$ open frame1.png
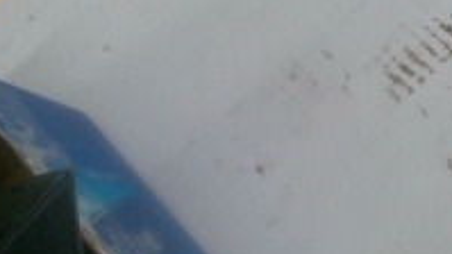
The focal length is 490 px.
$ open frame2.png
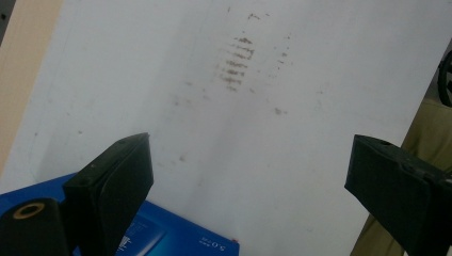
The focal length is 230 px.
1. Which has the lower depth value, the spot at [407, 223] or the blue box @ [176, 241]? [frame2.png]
The nearer one is the spot at [407, 223].
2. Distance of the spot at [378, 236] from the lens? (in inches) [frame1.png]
The depth is 14.4in.
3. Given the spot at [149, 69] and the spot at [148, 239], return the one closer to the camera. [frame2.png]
That's the spot at [148, 239].
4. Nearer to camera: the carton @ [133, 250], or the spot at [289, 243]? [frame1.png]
The carton @ [133, 250] is nearer the lens.
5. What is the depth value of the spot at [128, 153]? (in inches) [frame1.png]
The camera is 15.3in from the spot at [128, 153].
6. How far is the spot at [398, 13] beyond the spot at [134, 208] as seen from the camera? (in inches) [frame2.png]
It's 8.2in farther away.
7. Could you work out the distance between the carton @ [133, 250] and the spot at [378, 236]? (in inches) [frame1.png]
They're about 8.0in apart.
